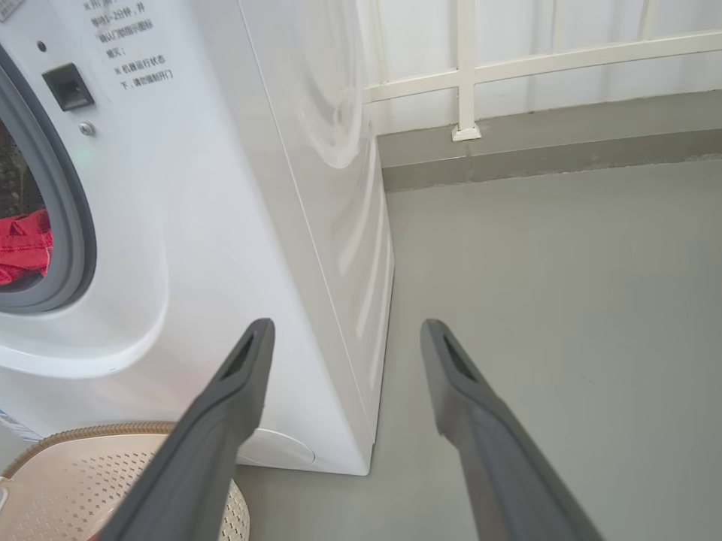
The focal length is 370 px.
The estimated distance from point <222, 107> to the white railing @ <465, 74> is 85.9 centimetres.
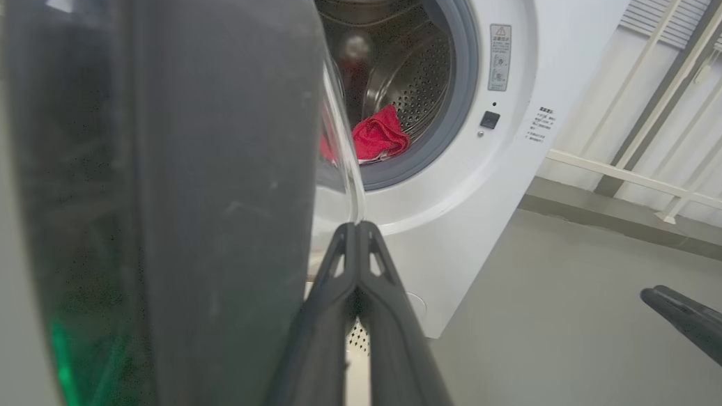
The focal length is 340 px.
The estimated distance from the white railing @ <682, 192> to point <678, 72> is 49.2 centimetres.
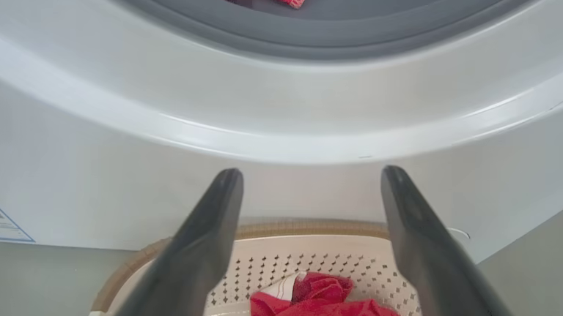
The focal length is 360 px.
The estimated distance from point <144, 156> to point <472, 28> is 22.9 centimetres.
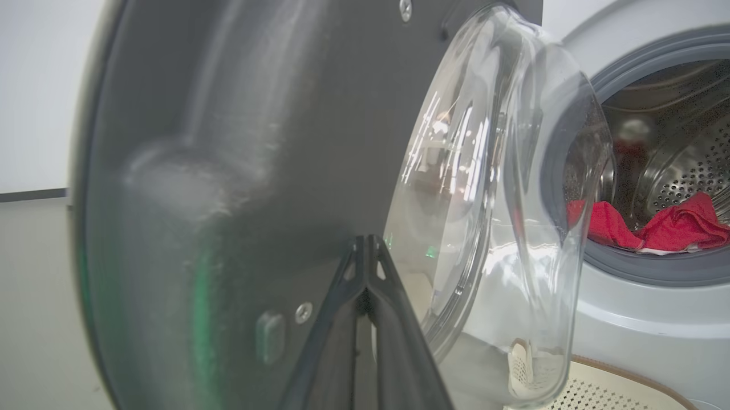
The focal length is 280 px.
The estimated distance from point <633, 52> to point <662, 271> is 30.4 centimetres.
